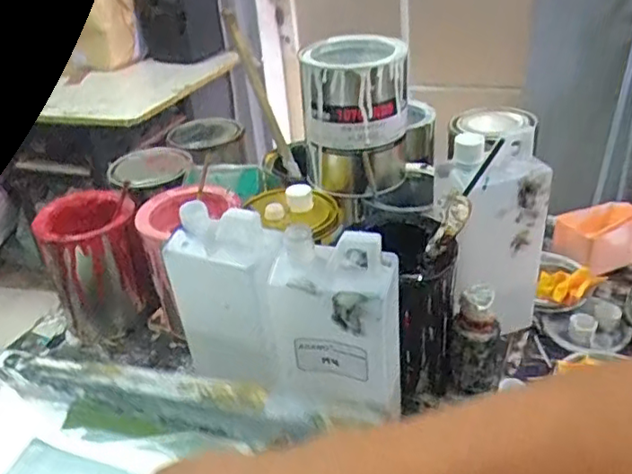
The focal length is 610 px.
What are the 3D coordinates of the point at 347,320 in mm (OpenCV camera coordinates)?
(24, 64, 462)

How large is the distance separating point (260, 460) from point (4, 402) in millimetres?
428

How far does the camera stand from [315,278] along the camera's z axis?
45.7 cm

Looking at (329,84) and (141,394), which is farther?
(329,84)

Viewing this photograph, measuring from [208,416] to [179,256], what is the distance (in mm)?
133

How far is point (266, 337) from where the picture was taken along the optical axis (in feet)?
1.688

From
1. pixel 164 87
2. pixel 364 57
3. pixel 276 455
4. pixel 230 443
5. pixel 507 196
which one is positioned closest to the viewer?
pixel 276 455

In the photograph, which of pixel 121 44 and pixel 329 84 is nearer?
pixel 329 84

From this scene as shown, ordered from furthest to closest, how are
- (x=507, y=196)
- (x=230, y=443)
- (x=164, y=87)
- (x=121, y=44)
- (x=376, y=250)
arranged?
(x=121, y=44) > (x=164, y=87) > (x=507, y=196) > (x=230, y=443) > (x=376, y=250)

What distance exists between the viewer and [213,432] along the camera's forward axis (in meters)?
0.501

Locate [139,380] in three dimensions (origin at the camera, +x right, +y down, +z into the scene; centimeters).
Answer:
(-15.6, 12.6, 53.6)

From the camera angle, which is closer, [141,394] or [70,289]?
[141,394]

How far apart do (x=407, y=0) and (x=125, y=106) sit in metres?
1.007

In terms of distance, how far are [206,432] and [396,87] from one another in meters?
0.358

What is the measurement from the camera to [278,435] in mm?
445

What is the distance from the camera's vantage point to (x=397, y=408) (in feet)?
1.821

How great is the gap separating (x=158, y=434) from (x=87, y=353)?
22.4 centimetres

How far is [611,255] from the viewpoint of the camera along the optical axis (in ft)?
2.555

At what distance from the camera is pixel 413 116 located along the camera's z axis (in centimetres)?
84.5

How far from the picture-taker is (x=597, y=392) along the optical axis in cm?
29.7

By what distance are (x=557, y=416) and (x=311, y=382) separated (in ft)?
0.806

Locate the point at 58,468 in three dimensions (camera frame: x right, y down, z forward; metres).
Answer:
(-0.220, 0.198, 0.519)

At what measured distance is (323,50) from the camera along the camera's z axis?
2.046 ft
